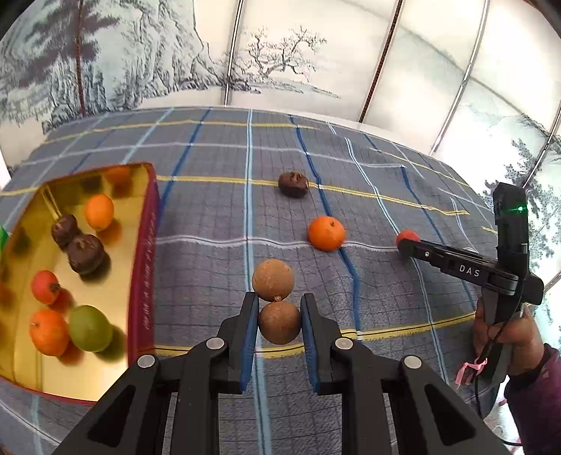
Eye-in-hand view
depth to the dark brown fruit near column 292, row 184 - 286 millimeters.
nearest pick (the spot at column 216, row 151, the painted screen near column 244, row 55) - The spot at column 216, row 151.
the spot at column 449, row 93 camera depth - 691 millimeters.
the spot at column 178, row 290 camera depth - 178 millimeters.
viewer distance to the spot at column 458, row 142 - 816 millimeters.
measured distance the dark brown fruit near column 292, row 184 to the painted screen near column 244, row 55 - 556 millimeters.
